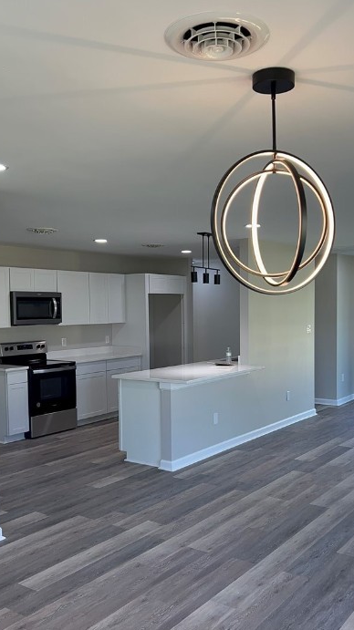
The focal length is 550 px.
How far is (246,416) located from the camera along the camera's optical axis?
6.32 m

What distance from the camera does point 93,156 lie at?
291cm

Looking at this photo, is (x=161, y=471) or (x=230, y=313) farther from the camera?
(x=230, y=313)

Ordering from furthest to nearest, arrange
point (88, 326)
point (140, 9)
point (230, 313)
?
point (230, 313)
point (88, 326)
point (140, 9)

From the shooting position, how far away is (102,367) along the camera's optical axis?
7.51 meters

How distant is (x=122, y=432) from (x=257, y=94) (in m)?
4.15

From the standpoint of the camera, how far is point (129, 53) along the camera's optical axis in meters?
1.72

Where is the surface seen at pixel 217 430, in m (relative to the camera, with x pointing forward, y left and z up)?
(5.83, -0.43, -1.24)

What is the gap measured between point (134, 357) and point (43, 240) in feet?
8.07

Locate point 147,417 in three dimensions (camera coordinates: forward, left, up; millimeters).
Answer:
(5369, 291, -1006)

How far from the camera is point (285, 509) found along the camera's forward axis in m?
4.20

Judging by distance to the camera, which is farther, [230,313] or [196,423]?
[230,313]

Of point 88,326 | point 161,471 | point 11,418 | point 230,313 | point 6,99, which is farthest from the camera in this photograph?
point 230,313

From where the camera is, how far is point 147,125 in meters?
2.43

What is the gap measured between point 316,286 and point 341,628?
6406 millimetres

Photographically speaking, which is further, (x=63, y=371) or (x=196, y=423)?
(x=63, y=371)

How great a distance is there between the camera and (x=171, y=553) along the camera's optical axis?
11.3 feet

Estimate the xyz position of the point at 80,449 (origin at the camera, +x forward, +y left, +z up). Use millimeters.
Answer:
(5993, 1056, -1483)

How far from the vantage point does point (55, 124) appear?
2.42 m

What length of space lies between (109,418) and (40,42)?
6411 millimetres

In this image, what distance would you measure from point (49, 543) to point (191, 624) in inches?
52.2

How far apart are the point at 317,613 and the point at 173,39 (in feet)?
8.84

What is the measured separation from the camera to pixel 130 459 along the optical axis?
217 inches
